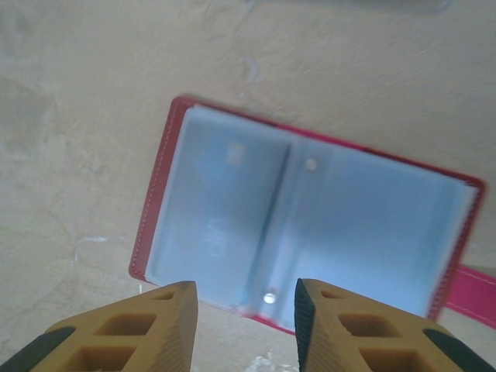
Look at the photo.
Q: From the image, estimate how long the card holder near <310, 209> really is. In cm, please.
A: 16.1 cm
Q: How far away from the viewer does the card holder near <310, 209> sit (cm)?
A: 15.3 cm
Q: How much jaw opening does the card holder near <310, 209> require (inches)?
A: 4.1 in
